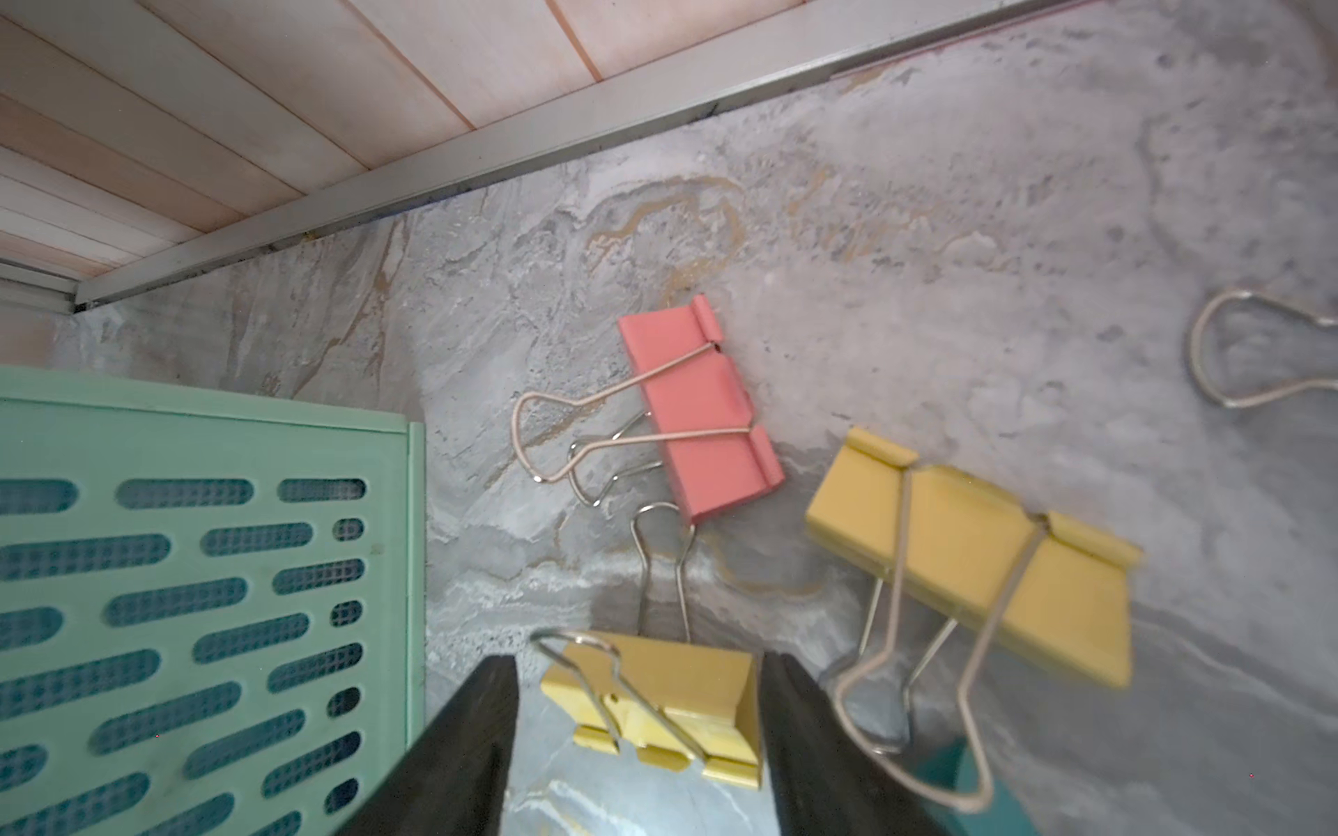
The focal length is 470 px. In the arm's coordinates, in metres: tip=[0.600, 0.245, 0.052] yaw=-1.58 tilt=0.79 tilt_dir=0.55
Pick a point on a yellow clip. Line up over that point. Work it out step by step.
Yellow clip: at (672, 694)
Where the gripper would land: (698, 642)
Gap right in the picture ≈ 0.001 m
Gap up in the picture ≈ -0.006 m
Picture right, in the arm's axes = (cos(yaw), sin(yaw)) = (cos(-1.58), sin(-1.58)) = (-0.009, -1.000)
Picture up, in the arm's axes = (-sin(yaw), cos(yaw)) = (1.000, -0.009)
Move = gap right × picture right + gap up × picture up = 0.001 × (-0.009, -1.000) + (-0.006) × (1.000, -0.009) = (-0.006, -0.001) m
Target = tip + move = (0.600, 0.245) + (-0.006, -0.001) = (0.594, 0.244) m
Distance to move = √((-0.006)² + (-0.001)²) = 0.006 m
Lined up before the move (within 0.02 m)? 0.006 < 0.02, so yes
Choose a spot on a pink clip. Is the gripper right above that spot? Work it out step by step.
Pink clip: at (700, 412)
Where the gripper would land: (698, 642)
Gap right in the picture ≈ 0.008 m
Gap up in the picture ≈ 0.053 m
Picture right, in the arm's axes = (cos(yaw), sin(yaw)) = (cos(-1.58), sin(-1.58)) = (-0.009, -1.000)
Picture up, in the arm's axes = (-sin(yaw), cos(yaw)) = (1.000, -0.009)
Move = gap right × picture right + gap up × picture up = 0.008 × (-0.009, -1.000) + 0.053 × (1.000, -0.009) = (0.053, -0.008) m
Target = tip + move = (0.600, 0.245) + (0.053, -0.008) = (0.653, 0.237) m
Distance to move = √(0.053² + (-0.008)²) = 0.054 m
Lined up (within 0.02 m)? 0.054 ≥ 0.02, so no
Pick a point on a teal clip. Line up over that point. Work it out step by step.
Teal clip: at (963, 781)
Where the gripper would land: (698, 642)
Gap right in the picture ≈ 0.055 m
Gap up in the picture ≈ -0.017 m
Picture right, in the arm's axes = (cos(yaw), sin(yaw)) = (cos(-1.58), sin(-1.58)) = (-0.009, -1.000)
Picture up, in the arm's axes = (-sin(yaw), cos(yaw)) = (1.000, -0.009)
Move = gap right × picture right + gap up × picture up = 0.055 × (-0.009, -1.000) + (-0.017) × (1.000, -0.009) = (-0.017, -0.055) m
Target = tip + move = (0.600, 0.245) + (-0.017, -0.055) = (0.583, 0.190) m
Distance to move = √((-0.017)² + (-0.055)²) = 0.058 m
Lined up before the move (within 0.02 m)? 0.058 ≥ 0.02, so no
